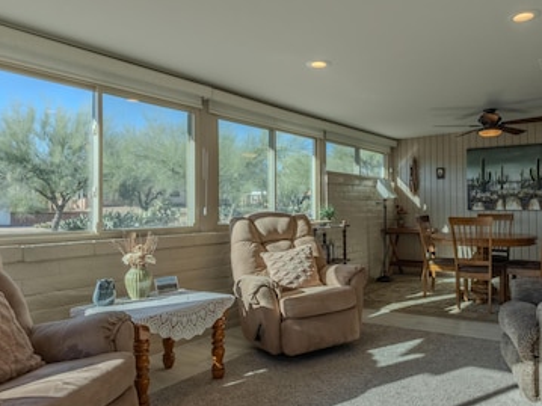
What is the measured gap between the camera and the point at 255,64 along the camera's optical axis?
3584 mm

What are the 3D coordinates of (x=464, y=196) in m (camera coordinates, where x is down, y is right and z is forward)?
(-0.10, 3.08, 6.37)

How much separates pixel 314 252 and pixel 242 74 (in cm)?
170

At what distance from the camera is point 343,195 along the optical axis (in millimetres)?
5955

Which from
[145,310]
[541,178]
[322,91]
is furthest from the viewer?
[541,178]

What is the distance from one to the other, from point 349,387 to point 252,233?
1.66 m

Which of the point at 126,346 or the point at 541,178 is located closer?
the point at 126,346

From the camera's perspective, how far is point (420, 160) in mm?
6910

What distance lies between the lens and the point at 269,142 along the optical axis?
16.6ft

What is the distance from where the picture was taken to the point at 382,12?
100 inches

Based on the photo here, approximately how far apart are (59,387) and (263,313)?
64.9 inches

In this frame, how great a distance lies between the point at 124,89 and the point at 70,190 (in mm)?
912

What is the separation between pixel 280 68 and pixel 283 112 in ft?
4.11

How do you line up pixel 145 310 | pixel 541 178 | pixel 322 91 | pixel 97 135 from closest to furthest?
pixel 145 310, pixel 97 135, pixel 322 91, pixel 541 178

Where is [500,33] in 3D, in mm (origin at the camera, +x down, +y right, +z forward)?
(-1168, 1582, 2733)

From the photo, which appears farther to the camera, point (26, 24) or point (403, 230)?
point (403, 230)

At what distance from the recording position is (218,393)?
2.71 meters

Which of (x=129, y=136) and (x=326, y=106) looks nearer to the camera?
(x=129, y=136)

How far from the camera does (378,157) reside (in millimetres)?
7078

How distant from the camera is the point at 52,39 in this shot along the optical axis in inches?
125

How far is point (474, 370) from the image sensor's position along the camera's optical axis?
8.73 ft

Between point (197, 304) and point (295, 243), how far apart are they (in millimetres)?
1455

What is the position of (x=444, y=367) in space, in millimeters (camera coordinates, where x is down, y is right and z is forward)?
(1141, 1202, 2765)
